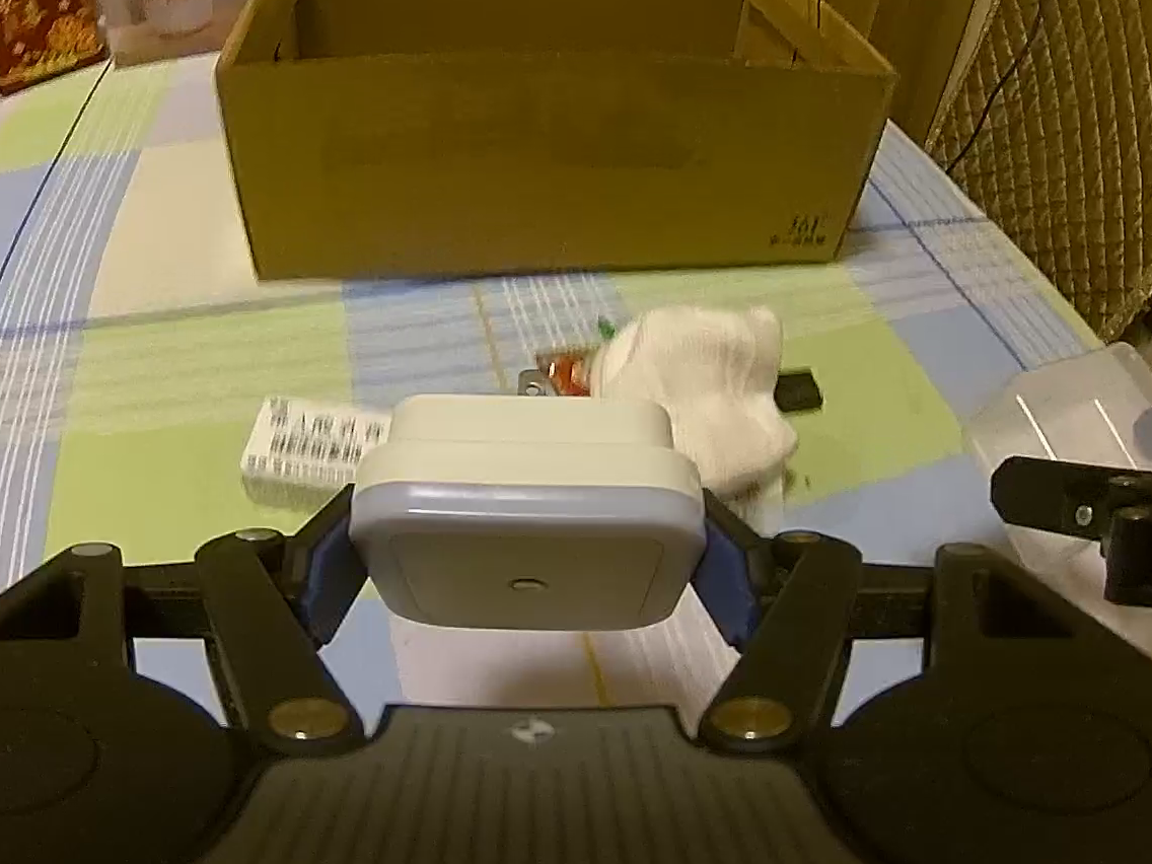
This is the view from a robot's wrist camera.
If the white plug-in charger were tagged 'small' and the open brown cardboard box near [552, 162] tagged 'large', would the tags be wrong?
no
Which would hide a smaller part of the camera image when carried close to the lens, the open brown cardboard box near [552, 162] or the white plug-in charger?
the white plug-in charger
